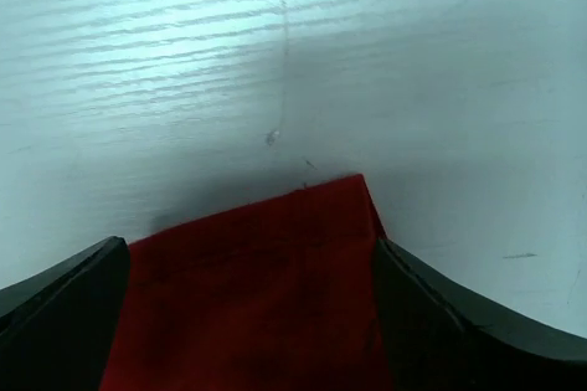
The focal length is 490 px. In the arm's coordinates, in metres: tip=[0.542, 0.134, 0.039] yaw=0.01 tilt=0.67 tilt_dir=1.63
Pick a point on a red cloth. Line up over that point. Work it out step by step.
Red cloth: pixel (248, 381)
Spot straight below the gripper: (253, 234)
Offset right in the picture ≈ -0.003 m
Offset up in the picture ≈ -0.058 m
Picture right, in the arm's axes = (cos(yaw), sin(yaw)) = (cos(0.01), sin(0.01)) = (1.000, 0.010)
Picture up, in the arm's axes = (-sin(yaw), cos(yaw)) = (-0.010, 1.000)
Move = offset right · picture right + offset up · picture up = -0.003 · (1.000, 0.010) + (-0.058) · (-0.010, 1.000) = (-0.002, -0.058) m
Goal = tip + move = (0.542, 0.134) + (-0.002, -0.058) = (0.540, 0.076) m
Length of the move = √((-0.002)² + (-0.058)²) = 0.058 m
Lined up already (within 0.02 m)? 0.058 ≥ 0.02, so no
